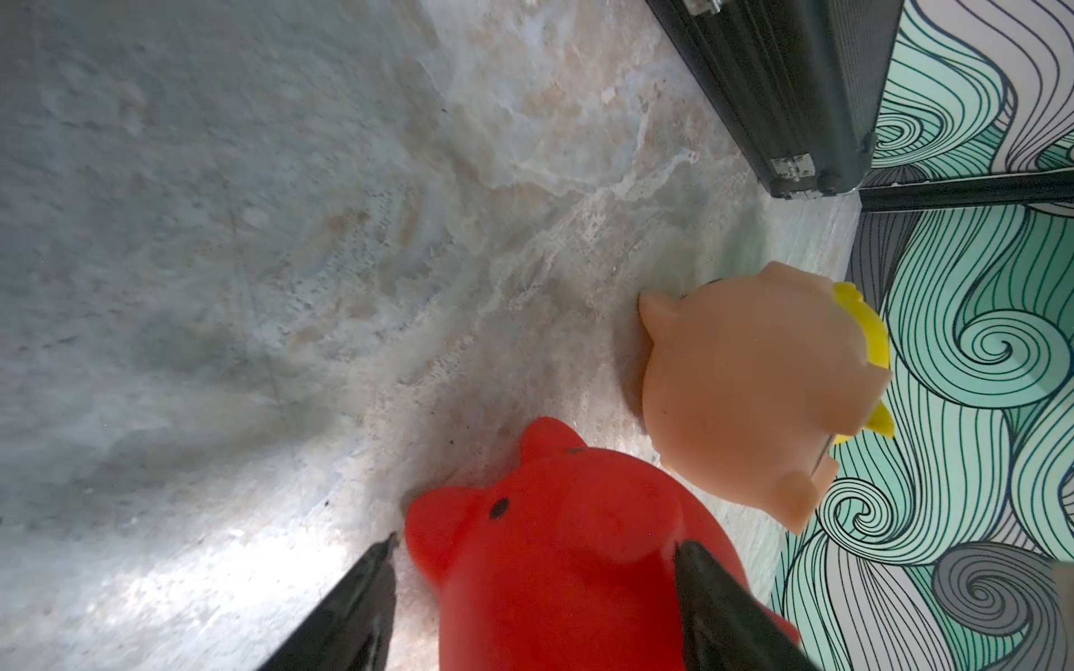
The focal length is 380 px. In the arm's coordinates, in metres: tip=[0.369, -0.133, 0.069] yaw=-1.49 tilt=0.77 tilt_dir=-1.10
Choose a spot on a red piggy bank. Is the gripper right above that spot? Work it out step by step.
Red piggy bank: pixel (542, 555)
Spot straight below the gripper: (529, 555)
Offset right in the image ~ 0.003 m
Offset up in the image ~ 0.000 m
Image right, in the arm's axes = (cos(yaw), sin(yaw)) = (cos(-1.49), sin(-1.49)) = (0.081, -0.997)
Image up, in the arm's axes = (-sin(yaw), cos(yaw)) = (0.997, 0.081)
Move = offset right * image right + offset up * image up = 0.003 * (0.081, -0.997) + 0.000 * (0.997, 0.081) = (0.000, -0.003) m
Target = tip + move = (0.369, -0.133) + (0.000, -0.003) = (0.369, -0.136) m
Length of the move = sqrt(0.000**2 + (-0.003)**2) = 0.003 m
Lined up (within 0.02 m)? 0.003 < 0.02, so yes
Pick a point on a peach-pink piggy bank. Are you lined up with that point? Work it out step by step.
Peach-pink piggy bank: pixel (762, 378)
Spot straight below the gripper: (529, 555)
Offset right in the image ~ 0.127 m
Offset up in the image ~ 0.020 m
Image right, in the arm's axes = (cos(yaw), sin(yaw)) = (cos(-1.49), sin(-1.49)) = (0.081, -0.997)
Image up, in the arm's axes = (-sin(yaw), cos(yaw)) = (0.997, 0.081)
Move = offset right * image right + offset up * image up = 0.127 * (0.081, -0.997) + 0.020 * (0.997, 0.081) = (0.030, -0.125) m
Target = tip + move = (0.369, -0.133) + (0.030, -0.125) = (0.399, -0.258) m
Length of the move = sqrt(0.030**2 + (-0.125)**2) = 0.129 m
Lined up (within 0.02 m)? 0.129 >= 0.02, so no
